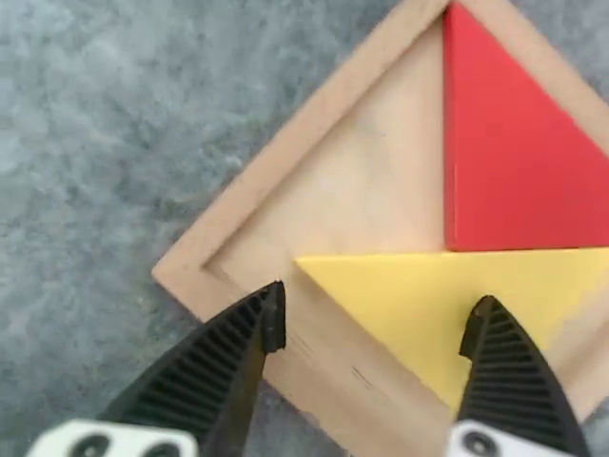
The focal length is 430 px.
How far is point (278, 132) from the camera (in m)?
0.127
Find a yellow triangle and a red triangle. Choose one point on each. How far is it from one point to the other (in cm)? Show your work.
Yellow triangle: pixel (419, 305), depth: about 12.8 cm
Red triangle: pixel (514, 162), depth: about 12.6 cm
Gap across the image: about 5.0 cm
Depth gap = 12.8 - 12.6 = 0.2 cm
Distance = sqrt(gap across the image^2 + depth gap^2) = sqrt(5.0^2 + 0.2^2) = 5.0 cm
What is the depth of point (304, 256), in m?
0.129
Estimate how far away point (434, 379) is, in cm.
12.9
